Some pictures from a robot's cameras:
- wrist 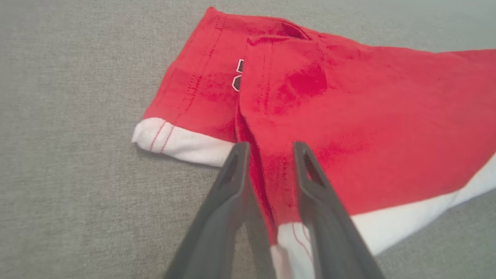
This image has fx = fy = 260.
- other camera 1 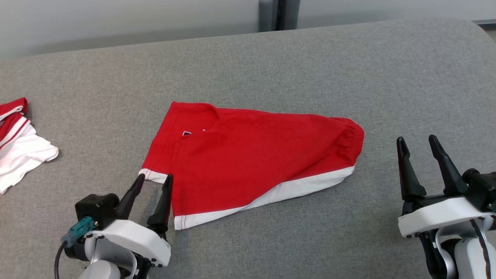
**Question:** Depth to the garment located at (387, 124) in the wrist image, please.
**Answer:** about 16.7 centimeters

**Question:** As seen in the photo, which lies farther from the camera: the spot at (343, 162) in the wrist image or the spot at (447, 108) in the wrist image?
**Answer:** the spot at (447, 108) in the wrist image

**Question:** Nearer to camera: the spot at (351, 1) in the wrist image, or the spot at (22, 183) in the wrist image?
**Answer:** the spot at (22, 183) in the wrist image

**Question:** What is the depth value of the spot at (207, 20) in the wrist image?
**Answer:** about 22.0 centimeters

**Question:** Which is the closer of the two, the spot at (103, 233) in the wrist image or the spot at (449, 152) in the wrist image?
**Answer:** the spot at (103, 233) in the wrist image

